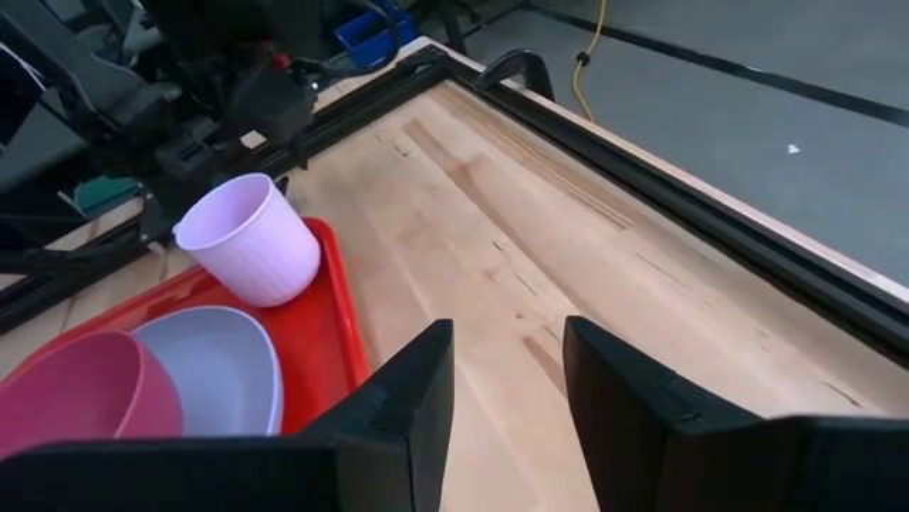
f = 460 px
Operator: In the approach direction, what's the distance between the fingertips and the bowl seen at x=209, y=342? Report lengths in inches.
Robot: 9.4 inches
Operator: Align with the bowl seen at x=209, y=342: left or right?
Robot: Left
